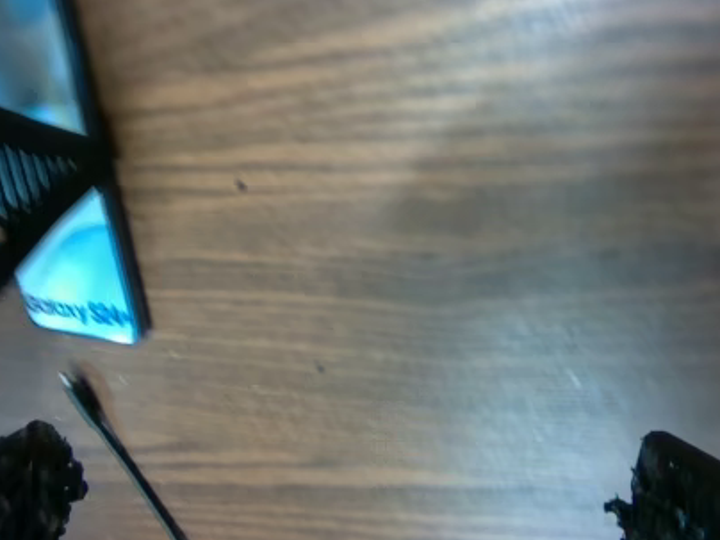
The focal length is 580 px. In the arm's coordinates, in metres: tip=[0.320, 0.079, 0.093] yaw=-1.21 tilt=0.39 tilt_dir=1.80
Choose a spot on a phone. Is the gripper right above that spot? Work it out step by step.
Phone: pixel (2, 9)
Where the gripper would land: (482, 246)
Error right in the picture ≈ -0.190 m
Error up in the picture ≈ 0.072 m
Picture right, in the arm's axes = (cos(yaw), sin(yaw)) = (cos(-1.21), sin(-1.21)) = (0.353, -0.936)
Picture up, in the arm's axes = (-sin(yaw), cos(yaw)) = (0.936, 0.353)
Move = error right × picture right + error up × picture up = -0.190 × (0.353, -0.936) + 0.072 × (0.936, 0.353) = (0.000, 0.203) m
Target = tip + move = (0.320, 0.079) + (0.000, 0.203) = (0.320, 0.282) m
Distance to move = √(0.000² + 0.203²) = 0.203 m
Lined up (within 0.02 m)? 0.203 ≥ 0.02, so no
